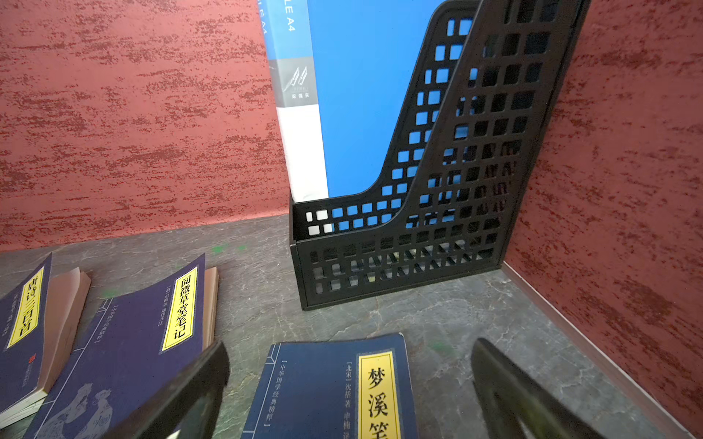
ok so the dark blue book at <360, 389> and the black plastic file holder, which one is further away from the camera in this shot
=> the black plastic file holder
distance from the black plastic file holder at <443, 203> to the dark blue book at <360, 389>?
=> about 182 millimeters
